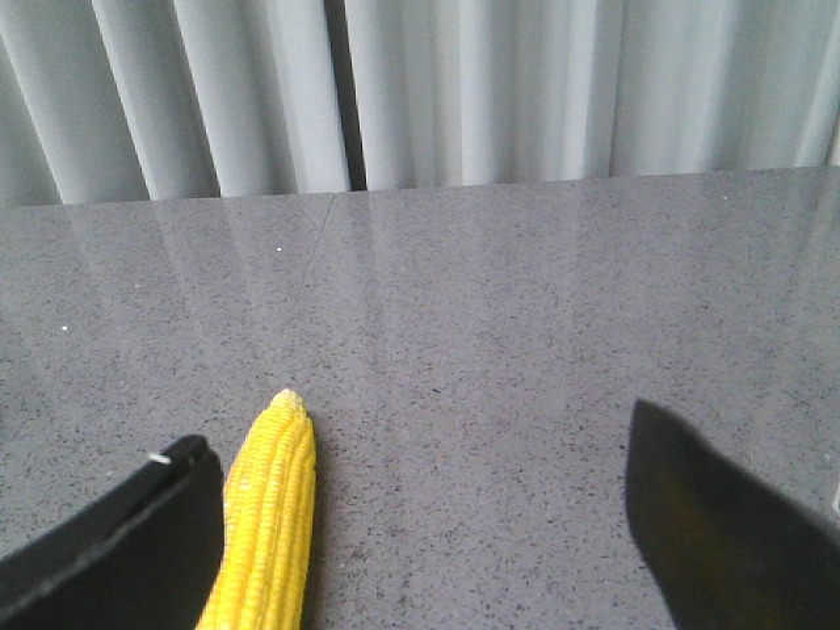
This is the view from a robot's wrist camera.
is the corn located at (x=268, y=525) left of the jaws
Yep.
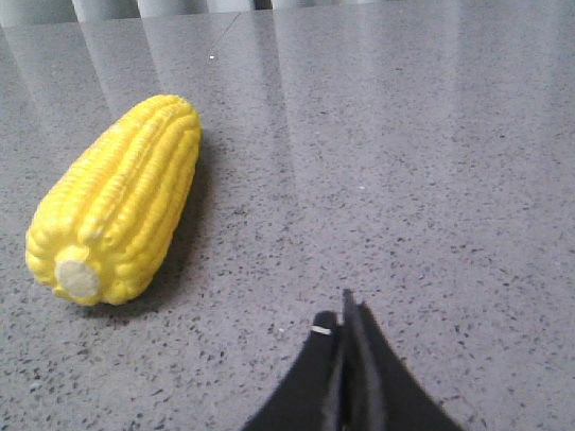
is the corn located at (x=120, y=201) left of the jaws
Yep.
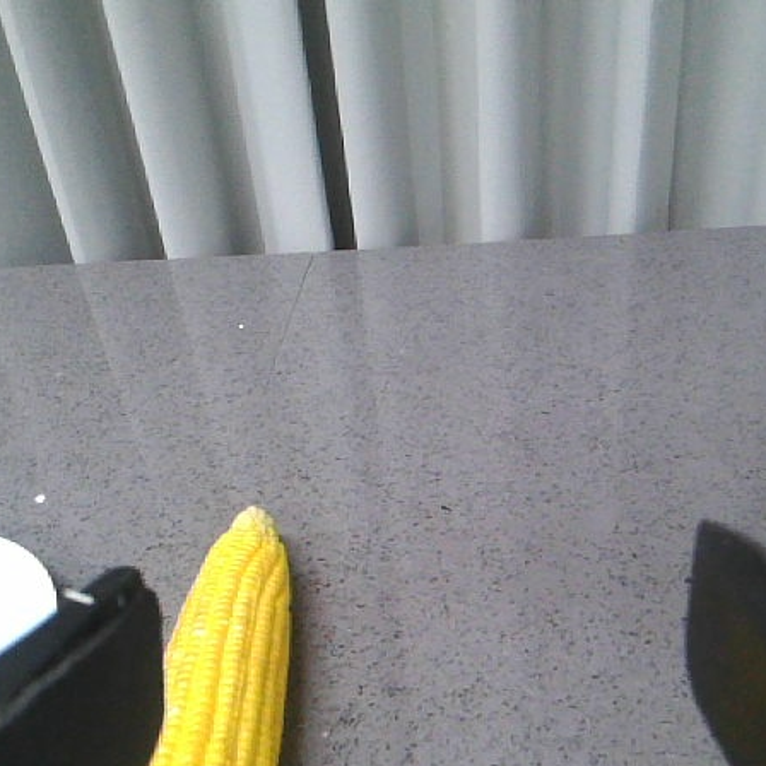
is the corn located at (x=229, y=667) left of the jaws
Yep.
